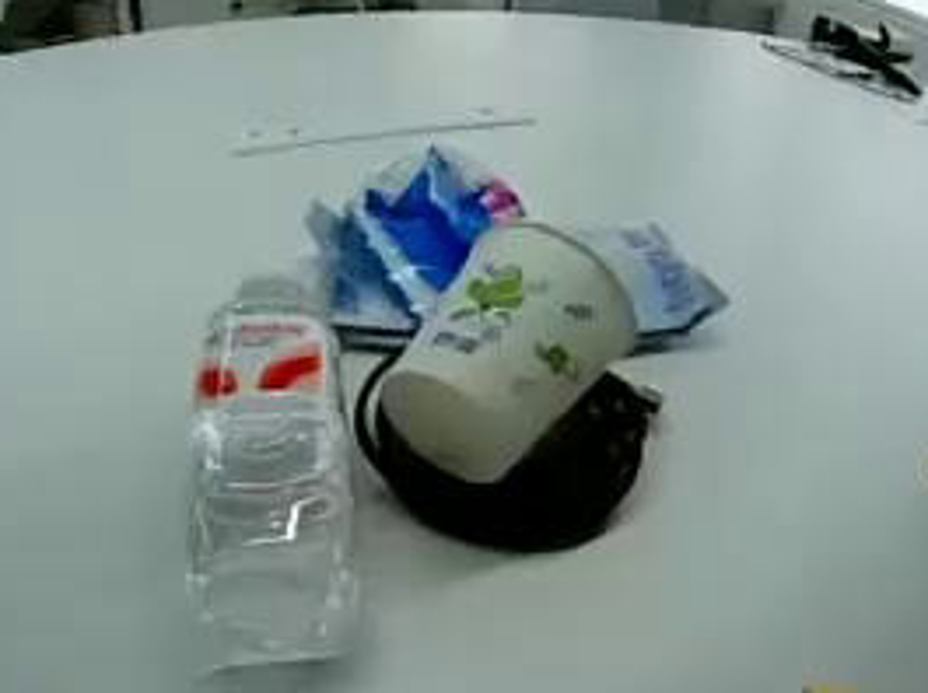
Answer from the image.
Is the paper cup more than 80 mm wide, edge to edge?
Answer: Nope
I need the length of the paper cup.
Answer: Around 97 mm long.
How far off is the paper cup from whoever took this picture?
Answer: Maybe 251 mm.
